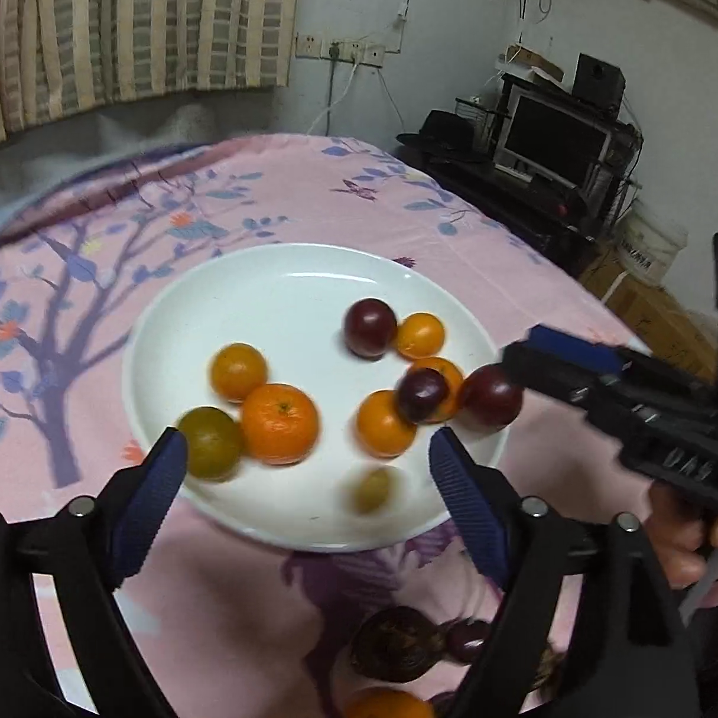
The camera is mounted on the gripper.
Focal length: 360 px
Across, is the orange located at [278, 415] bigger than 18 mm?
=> yes
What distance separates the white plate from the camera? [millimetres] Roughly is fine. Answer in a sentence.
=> The z-distance from the camera to the white plate is 299 mm.
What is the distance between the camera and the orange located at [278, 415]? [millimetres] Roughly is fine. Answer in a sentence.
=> The photo places the orange located at [278, 415] at a depth of 183 mm.
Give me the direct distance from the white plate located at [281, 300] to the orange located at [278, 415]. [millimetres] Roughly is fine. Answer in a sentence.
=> The orange located at [278, 415] lies at a distance from the white plate located at [281, 300] of about 137 mm.
